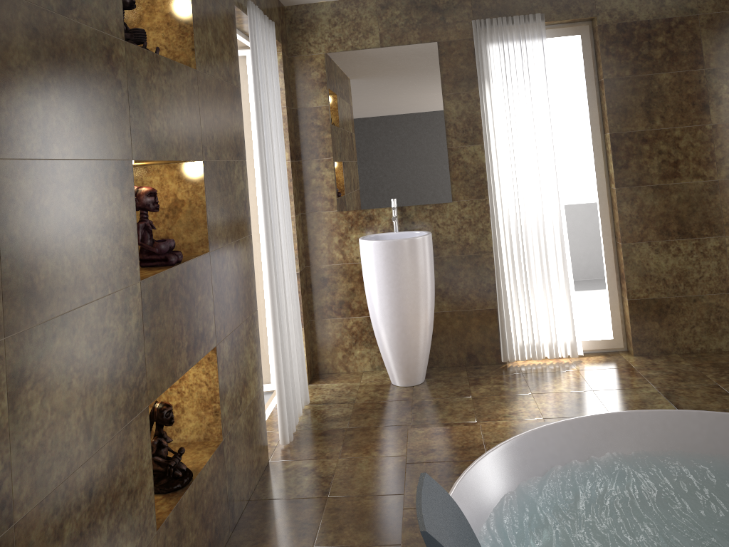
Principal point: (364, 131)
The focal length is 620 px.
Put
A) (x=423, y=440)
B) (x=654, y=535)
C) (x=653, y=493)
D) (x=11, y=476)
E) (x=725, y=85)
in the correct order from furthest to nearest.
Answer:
1. (x=725, y=85)
2. (x=423, y=440)
3. (x=653, y=493)
4. (x=654, y=535)
5. (x=11, y=476)

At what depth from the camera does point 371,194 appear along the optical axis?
13.5ft

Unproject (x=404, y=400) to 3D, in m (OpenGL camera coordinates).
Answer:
(0.23, -1.54, -3.52)

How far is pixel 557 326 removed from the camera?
3.94m

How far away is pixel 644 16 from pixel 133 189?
3.46 m

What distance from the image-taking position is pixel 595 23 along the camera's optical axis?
4081 mm

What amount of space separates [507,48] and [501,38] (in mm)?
72

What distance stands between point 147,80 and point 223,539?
170cm

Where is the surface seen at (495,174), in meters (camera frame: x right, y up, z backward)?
(0.86, -0.28, -4.04)

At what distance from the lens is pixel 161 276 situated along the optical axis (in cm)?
194

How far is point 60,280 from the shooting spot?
4.65ft

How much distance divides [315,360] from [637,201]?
2.35m

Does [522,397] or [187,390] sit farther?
[522,397]

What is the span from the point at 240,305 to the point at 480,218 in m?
1.88

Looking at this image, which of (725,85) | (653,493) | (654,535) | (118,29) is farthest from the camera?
(725,85)

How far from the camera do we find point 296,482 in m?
2.69

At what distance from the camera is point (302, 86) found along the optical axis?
13.8 ft

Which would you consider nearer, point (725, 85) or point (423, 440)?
point (423, 440)

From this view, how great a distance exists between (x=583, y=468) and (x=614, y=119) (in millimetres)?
2232

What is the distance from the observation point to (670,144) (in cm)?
396

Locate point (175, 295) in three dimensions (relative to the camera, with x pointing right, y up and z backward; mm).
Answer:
(-625, -540, -2036)

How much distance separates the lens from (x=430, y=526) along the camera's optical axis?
5.73ft

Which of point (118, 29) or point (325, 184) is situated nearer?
point (118, 29)
